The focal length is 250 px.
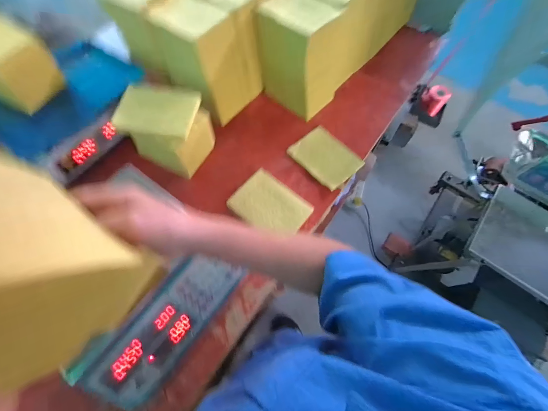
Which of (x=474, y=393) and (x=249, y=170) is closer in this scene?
(x=474, y=393)

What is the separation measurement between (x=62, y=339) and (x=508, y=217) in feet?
3.859

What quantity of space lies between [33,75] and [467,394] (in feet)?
2.778

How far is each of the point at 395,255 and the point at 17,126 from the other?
1.347 meters

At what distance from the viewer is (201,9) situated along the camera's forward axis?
0.528 metres

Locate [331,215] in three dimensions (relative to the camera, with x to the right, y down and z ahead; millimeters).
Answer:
(254, 46, 1119)

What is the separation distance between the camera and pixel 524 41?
3.561 feet

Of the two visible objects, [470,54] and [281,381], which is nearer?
[281,381]

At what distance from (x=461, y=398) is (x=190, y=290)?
0.396 meters

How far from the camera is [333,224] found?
5.046 ft

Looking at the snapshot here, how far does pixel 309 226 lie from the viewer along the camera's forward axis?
1.866 feet

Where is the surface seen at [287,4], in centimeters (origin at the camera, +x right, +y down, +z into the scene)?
(2.9, -43.1, 54.3)

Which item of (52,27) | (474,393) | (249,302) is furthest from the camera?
(52,27)

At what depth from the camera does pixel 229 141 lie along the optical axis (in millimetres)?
656

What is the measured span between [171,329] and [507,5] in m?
1.650

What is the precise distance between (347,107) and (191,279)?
60.2cm

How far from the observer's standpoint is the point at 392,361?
0.708 ft

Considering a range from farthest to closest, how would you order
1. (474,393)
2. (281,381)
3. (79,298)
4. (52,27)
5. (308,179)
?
(52,27) > (308,179) > (79,298) > (281,381) > (474,393)

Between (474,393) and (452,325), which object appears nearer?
(474,393)

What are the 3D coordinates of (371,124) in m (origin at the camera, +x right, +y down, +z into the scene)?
(0.259, -0.214, 0.671)

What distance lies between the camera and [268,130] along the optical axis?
2.176ft

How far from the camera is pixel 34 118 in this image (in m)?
0.570

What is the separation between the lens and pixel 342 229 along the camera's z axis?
1528 mm
